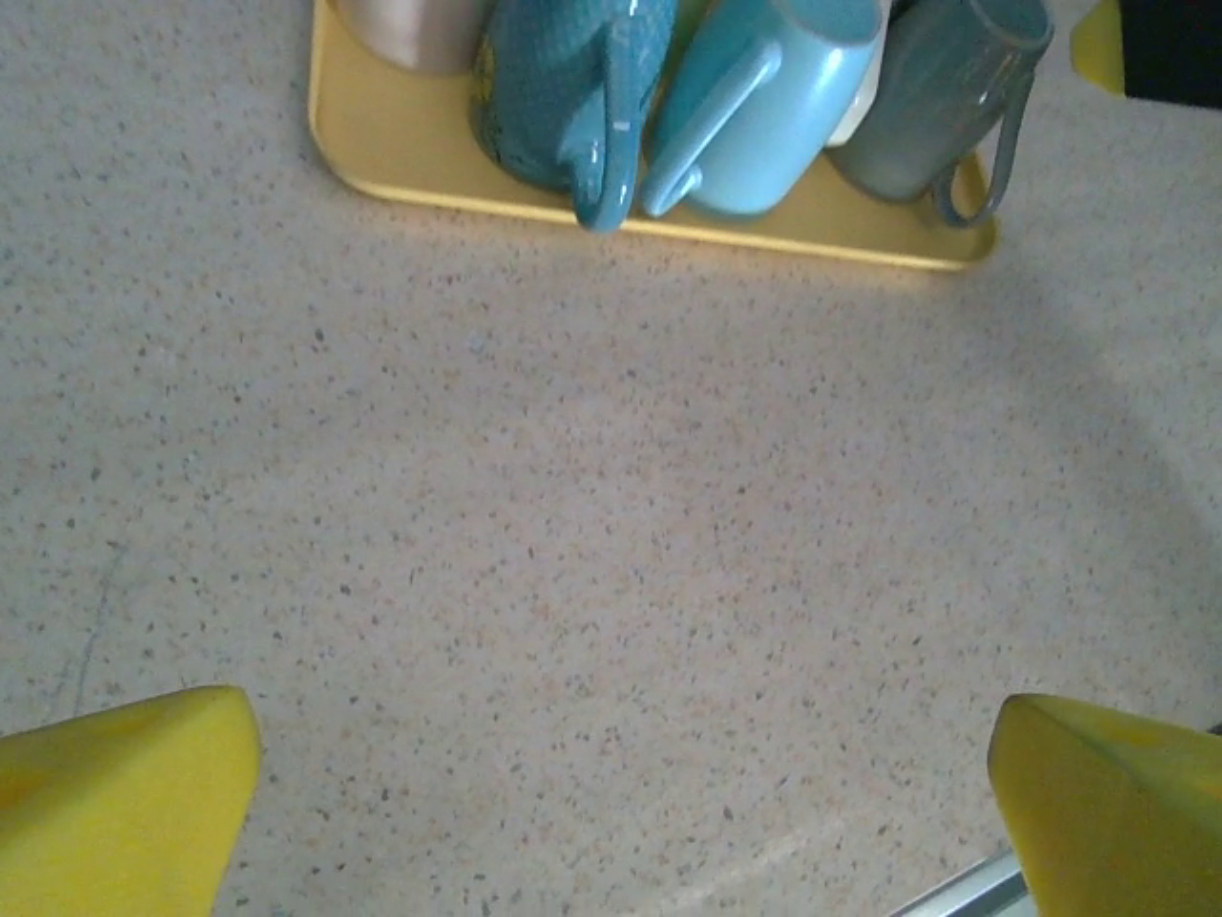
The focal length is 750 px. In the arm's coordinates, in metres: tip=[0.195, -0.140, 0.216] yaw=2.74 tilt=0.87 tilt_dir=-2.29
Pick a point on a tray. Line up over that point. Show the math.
Tray: at (388, 125)
Where the gripper would land: (436, 724)
Error right in the picture ~ -0.044 m
Error up in the picture ~ 0.258 m
Picture right, in the arm's axes = (cos(yaw), sin(yaw)) = (cos(2.74), sin(2.74)) = (-0.920, 0.391)
Picture up, in the arm's axes = (-sin(yaw), cos(yaw)) = (-0.391, -0.920)
Move = error right * picture right + error up * picture up = -0.044 * (-0.920, 0.391) + 0.258 * (-0.391, -0.920) = (-0.060, -0.255) m
Goal = tip + move = (0.195, -0.140) + (-0.060, -0.255) = (0.135, -0.395) m
Length of the move = sqrt((-0.060)**2 + (-0.255)**2) = 0.262 m
Lined up before the move (within 0.02 m)? 0.262 >= 0.02, so no
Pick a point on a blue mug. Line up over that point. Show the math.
Blue mug: at (566, 67)
Where the gripper would land: (436, 724)
Error right in the picture ~ 0.022 m
Error up in the picture ~ 0.246 m
Picture right, in the arm's axes = (cos(yaw), sin(yaw)) = (cos(2.74), sin(2.74)) = (-0.920, 0.391)
Picture up, in the arm's axes = (-sin(yaw), cos(yaw)) = (-0.391, -0.920)
Move = error right * picture right + error up * picture up = 0.022 * (-0.920, 0.391) + 0.246 * (-0.391, -0.920) = (-0.116, -0.218) m
Goal = tip + move = (0.195, -0.140) + (-0.116, -0.218) = (0.079, -0.358) m
Length of the move = sqrt((-0.116)**2 + (-0.218)**2) = 0.247 m
Lined up before the move (within 0.02 m)? 0.247 >= 0.02, so no
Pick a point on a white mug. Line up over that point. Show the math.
White mug: at (430, 37)
Where the gripper would land: (436, 724)
Error right in the picture ~ -0.031 m
Error up in the picture ~ 0.300 m
Picture right, in the arm's axes = (cos(yaw), sin(yaw)) = (cos(2.74), sin(2.74)) = (-0.920, 0.391)
Picture up, in the arm's axes = (-sin(yaw), cos(yaw)) = (-0.391, -0.920)
Move = error right * picture right + error up * picture up = -0.031 * (-0.920, 0.391) + 0.300 * (-0.391, -0.920) = (-0.089, -0.288) m
Goal = tip + move = (0.195, -0.140) + (-0.089, -0.288) = (0.106, -0.428) m
Length of the move = sqrt((-0.089)**2 + (-0.288)**2) = 0.301 m
Lined up before the move (within 0.02 m)? 0.301 >= 0.02, so no
